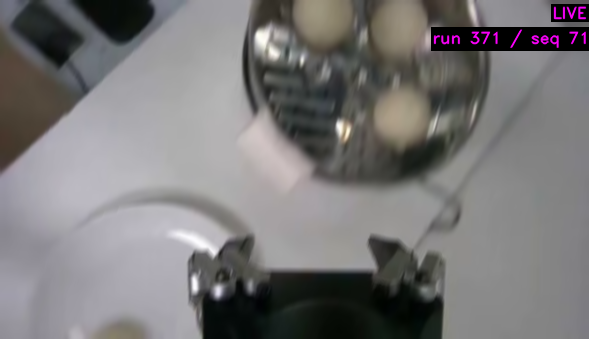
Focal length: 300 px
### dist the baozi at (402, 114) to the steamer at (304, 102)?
Roughly 123 mm.

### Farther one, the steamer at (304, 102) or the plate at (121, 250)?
The plate.

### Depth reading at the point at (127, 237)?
Roughly 454 mm.

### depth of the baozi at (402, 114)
Roughly 371 mm.

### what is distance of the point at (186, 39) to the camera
Roughly 486 mm.

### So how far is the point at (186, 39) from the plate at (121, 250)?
Roughly 346 mm.

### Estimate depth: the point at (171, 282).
Roughly 477 mm.

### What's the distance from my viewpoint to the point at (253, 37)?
Roughly 326 mm.

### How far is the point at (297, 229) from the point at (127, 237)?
Roughly 269 mm.

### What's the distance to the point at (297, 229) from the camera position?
Roughly 531 mm.

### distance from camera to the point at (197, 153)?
Roughly 490 mm.

